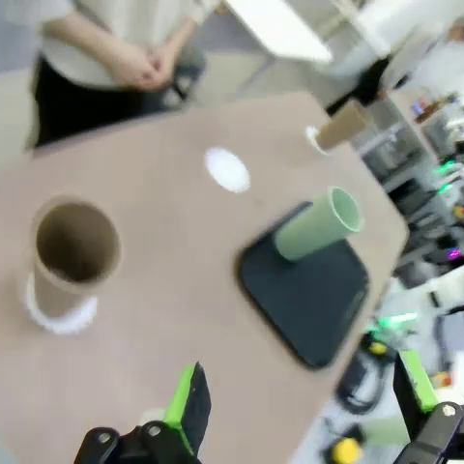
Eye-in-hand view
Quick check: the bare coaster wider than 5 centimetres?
yes
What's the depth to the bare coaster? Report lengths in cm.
approximately 68.4 centimetres
